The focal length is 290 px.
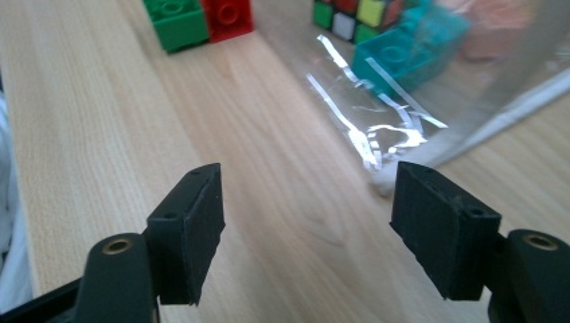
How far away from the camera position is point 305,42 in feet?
0.656

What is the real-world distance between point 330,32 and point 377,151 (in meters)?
0.100

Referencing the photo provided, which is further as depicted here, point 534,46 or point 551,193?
point 551,193

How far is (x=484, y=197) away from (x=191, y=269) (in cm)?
14.0

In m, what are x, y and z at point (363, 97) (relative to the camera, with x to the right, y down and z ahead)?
(0.047, -0.038, 0.174)

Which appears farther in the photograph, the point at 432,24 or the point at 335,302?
the point at 432,24

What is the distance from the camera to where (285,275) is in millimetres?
122

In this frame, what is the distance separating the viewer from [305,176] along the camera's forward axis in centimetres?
14.6

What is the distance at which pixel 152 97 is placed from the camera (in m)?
0.173

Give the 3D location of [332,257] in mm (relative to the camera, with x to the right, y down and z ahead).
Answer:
(21, 41, 126)

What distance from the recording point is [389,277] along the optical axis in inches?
4.78

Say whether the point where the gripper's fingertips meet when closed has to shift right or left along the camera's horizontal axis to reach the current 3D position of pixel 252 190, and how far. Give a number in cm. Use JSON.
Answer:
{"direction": "left", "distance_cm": 2.5}

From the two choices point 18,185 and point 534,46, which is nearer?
point 534,46

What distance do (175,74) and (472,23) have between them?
18.5cm

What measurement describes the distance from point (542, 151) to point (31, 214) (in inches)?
10.14

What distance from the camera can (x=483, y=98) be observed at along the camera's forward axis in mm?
111

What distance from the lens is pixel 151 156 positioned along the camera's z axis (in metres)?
0.152

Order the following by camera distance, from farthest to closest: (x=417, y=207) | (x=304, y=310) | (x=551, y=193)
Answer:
(x=551, y=193)
(x=304, y=310)
(x=417, y=207)

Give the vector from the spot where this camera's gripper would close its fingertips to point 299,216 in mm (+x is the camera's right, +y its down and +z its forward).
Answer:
(-2, 19, 23)

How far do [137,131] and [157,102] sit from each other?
2.2 cm

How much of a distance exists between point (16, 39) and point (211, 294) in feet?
0.732

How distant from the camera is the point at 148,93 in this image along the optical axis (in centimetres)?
17.5

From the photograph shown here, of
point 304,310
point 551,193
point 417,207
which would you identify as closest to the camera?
point 417,207

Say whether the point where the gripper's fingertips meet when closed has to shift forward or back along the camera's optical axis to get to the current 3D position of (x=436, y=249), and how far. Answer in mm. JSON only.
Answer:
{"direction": "back", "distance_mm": 38}

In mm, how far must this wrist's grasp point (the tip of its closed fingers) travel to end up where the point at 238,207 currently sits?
42

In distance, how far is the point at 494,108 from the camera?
0.111 m

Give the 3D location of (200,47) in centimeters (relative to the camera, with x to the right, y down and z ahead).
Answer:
(-5.6, -7.7, 19.7)
